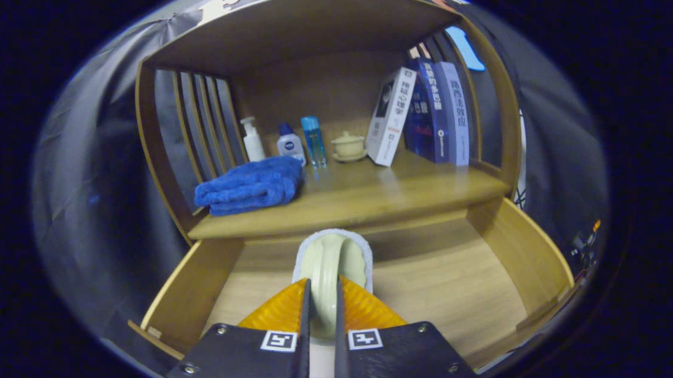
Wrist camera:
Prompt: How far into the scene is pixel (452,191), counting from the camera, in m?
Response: Estimated at 0.260 m.

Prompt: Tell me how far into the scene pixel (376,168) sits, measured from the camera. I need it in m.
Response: The camera is 0.408 m from pixel (376,168).

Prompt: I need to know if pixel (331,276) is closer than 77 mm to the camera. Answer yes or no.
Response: No.

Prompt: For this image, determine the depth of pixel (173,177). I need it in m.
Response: Somewhere near 0.233 m.

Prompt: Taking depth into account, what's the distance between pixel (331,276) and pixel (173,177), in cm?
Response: It comes to 29.1 cm.

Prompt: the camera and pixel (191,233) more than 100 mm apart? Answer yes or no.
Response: Yes.

